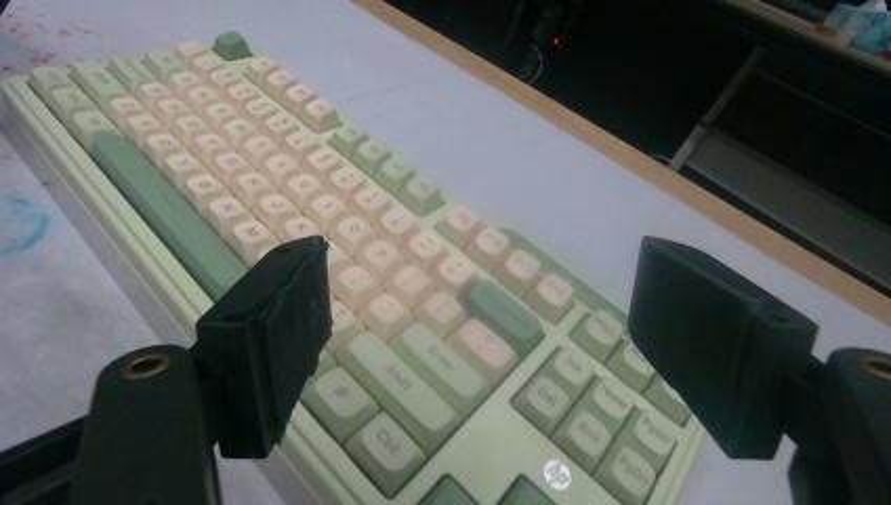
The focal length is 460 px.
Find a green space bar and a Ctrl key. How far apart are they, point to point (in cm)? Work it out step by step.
Green space bar: pixel (190, 236), depth ≈ 18.9 cm
Ctrl key: pixel (385, 451), depth ≈ 14.8 cm
Gap in the image plane ≈ 11.2 cm
Depth gap = 18.9 - 14.8 = 4.1 cm
Straight-line distance = √(gap in the image plane² + depth gap²) = √(11.2² + 4.1²) = 11.9 cm
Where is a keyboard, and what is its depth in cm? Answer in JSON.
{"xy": [486, 396], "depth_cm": 17.6}
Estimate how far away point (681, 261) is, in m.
0.085
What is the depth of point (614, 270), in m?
0.294
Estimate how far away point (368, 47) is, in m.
0.439
